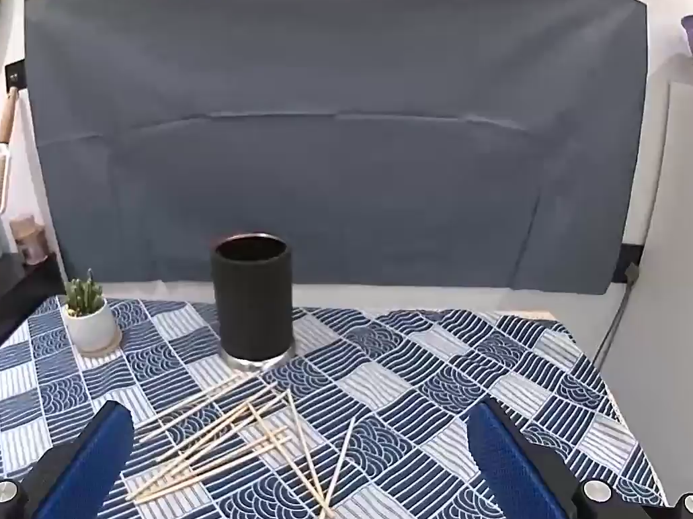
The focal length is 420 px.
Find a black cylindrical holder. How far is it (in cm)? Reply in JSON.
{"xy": [249, 267], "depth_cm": 50.2}
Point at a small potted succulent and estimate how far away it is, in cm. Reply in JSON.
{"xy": [85, 312], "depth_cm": 57.7}
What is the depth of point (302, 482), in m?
0.404
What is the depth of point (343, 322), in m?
0.668
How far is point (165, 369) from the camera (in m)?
0.570
